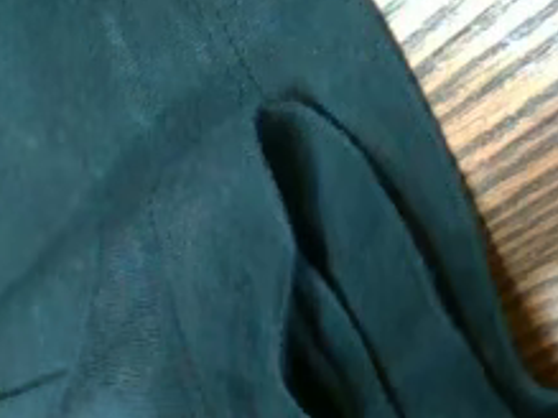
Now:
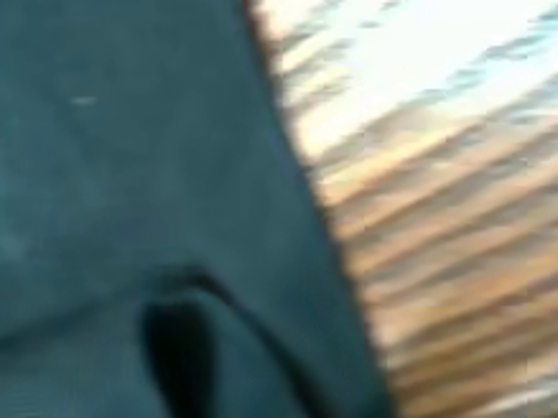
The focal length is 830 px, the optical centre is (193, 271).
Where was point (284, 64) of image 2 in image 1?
out of view
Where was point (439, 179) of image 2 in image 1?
[475, 9]
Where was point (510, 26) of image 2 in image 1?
out of view
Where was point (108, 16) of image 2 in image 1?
out of view
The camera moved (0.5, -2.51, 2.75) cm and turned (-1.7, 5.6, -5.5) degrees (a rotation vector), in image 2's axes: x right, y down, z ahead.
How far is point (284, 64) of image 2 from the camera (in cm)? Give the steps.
In image 1: out of view, so can't triangulate
Estimated depth ≈ 8.5 cm
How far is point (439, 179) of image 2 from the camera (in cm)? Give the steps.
In image 1: (475, 9)
Lens distortion: small
Corrected for the turn = (475, 9) rotated by (1.7, -5.6, 5.5) degrees = (414, 14)
Shift in y = 14 - 179 = -165 px
Pixels from centre = 14 - 271 = -257 px
Depth = (focal length * move down - pixels from centre * move ahead) / shift = (830 * (-2.51) - (-257) * 2.75) / (-165) = (-2083.3 - (-706.75)) / (-165) = -1376.55 / (-165) = 8.3 cm
